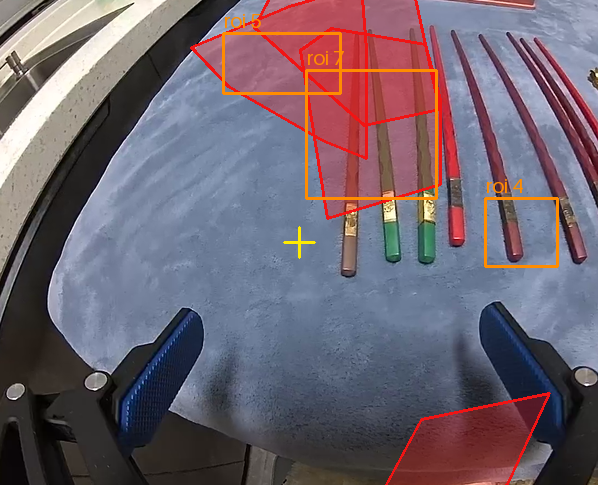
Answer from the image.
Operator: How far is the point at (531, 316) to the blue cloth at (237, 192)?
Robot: 0.179 m.
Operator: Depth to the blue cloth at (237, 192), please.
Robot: 0.207 m.
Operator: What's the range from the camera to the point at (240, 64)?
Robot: 0.291 m.
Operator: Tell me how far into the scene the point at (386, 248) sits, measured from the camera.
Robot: 0.163 m.
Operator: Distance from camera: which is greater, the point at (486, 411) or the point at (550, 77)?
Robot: The point at (550, 77).
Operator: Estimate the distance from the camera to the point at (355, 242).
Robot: 0.169 m.
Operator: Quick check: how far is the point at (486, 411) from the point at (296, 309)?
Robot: 0.102 m.
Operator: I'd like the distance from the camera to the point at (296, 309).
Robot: 0.163 m.
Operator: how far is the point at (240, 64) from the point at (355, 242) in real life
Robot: 0.227 m.
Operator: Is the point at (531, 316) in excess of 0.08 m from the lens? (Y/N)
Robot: Y.
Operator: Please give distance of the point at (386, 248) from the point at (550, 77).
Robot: 0.218 m.
